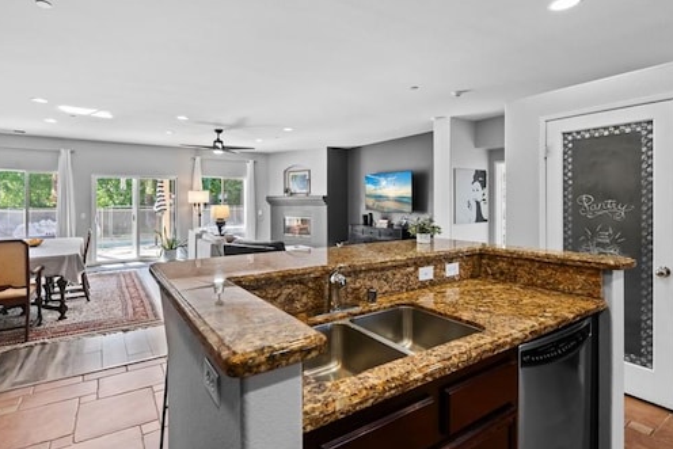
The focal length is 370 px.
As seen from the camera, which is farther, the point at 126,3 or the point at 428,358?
the point at 126,3

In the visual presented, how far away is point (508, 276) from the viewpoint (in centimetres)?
230

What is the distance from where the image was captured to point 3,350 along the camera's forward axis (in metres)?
3.12

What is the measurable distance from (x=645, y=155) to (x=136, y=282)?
6.24m

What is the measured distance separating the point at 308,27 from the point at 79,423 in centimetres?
292

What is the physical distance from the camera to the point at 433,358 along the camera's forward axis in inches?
46.5

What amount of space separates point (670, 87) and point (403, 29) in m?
1.84

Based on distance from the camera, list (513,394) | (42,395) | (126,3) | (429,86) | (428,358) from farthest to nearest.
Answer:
1. (429,86)
2. (42,395)
3. (126,3)
4. (513,394)
5. (428,358)

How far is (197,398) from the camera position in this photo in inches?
43.7

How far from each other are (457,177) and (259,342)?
5.03 meters

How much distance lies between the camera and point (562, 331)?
64.7 inches

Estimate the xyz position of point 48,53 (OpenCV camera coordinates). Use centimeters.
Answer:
(-226, -134, 267)

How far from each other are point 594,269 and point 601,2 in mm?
1530

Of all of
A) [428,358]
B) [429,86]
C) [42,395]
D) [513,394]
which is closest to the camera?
[428,358]

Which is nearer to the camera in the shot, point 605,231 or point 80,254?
point 605,231

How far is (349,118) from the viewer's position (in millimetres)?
5288

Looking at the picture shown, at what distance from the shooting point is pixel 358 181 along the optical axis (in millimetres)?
8288

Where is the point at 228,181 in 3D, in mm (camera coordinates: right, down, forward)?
(-2670, -1074, 8854)

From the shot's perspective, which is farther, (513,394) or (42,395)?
(42,395)

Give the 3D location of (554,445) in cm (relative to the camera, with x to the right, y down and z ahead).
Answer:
(89, 91, 166)

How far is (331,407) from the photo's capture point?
896 mm

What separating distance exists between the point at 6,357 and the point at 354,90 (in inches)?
160

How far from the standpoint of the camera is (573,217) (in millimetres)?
3162
